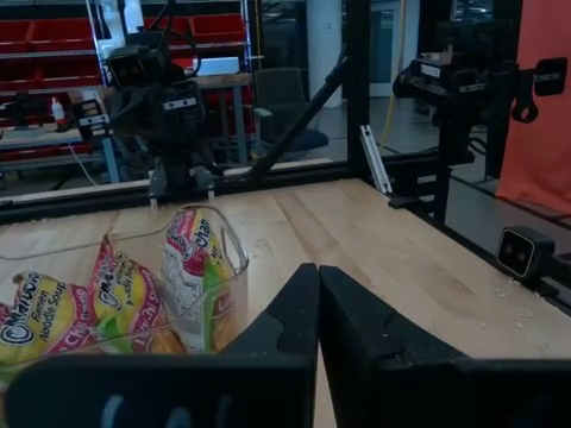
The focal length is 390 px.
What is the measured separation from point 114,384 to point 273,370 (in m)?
0.014

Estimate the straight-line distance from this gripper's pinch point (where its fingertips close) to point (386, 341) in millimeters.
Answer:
46

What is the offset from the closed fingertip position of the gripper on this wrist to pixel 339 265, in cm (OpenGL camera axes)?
(5.8, -4.6, -37.8)

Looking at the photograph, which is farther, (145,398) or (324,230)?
(324,230)

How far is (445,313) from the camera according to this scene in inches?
15.28

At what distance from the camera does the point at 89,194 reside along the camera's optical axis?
0.761 meters

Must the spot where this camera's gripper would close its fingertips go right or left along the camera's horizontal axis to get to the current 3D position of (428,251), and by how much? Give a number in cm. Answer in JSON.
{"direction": "right", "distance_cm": 17.9}

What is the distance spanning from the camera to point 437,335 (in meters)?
0.358

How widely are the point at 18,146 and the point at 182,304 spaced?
9.307 feet

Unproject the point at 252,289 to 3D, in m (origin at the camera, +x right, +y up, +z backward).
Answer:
(-0.038, -0.088, -0.449)

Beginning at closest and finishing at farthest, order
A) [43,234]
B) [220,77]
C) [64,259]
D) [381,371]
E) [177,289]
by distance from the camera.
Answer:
[381,371] < [177,289] < [64,259] < [43,234] < [220,77]

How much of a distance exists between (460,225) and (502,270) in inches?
95.86

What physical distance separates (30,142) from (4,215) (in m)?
2.246

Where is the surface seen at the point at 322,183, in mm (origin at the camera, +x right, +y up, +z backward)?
(77, 62, -792)

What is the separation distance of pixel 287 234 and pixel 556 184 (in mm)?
3037

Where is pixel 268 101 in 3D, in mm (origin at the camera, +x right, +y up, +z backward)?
(-154, 1008, -3466)

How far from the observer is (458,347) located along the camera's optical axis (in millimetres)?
343

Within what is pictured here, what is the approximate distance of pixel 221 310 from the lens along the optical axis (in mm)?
296

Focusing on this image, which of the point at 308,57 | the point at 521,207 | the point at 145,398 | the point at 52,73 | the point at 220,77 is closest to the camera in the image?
the point at 145,398

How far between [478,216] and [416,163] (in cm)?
225.3

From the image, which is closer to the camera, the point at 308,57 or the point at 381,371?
the point at 381,371

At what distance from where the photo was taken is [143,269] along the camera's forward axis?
13.58 inches

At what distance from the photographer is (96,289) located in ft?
0.933

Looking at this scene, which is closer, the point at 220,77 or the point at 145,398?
the point at 145,398

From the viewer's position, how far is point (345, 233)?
57.2 cm

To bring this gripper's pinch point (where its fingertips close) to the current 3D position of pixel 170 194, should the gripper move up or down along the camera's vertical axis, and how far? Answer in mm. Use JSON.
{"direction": "up", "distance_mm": 57}

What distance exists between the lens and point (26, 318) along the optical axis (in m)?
0.288
